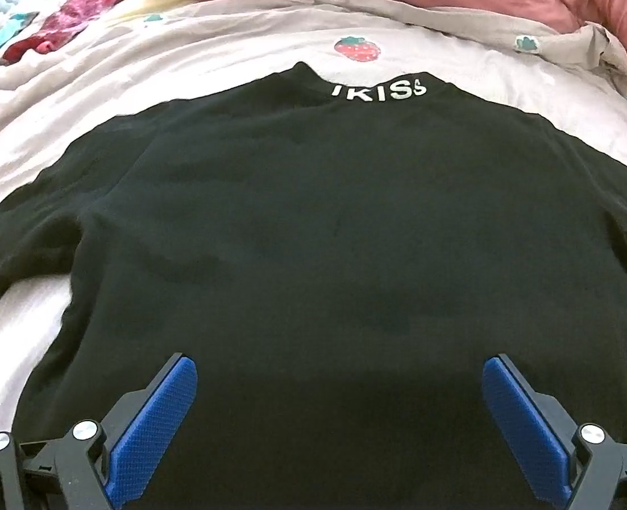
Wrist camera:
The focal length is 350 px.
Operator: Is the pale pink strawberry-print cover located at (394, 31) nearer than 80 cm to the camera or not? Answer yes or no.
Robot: yes
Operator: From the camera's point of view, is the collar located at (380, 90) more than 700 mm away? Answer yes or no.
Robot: no
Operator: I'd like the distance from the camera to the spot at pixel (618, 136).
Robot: About 29.9 cm from the camera.
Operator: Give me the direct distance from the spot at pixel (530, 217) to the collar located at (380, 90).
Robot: ~17.4 cm
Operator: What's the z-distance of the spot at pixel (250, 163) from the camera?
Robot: That's 23.4 cm.
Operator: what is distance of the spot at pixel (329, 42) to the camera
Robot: 37.2 cm.
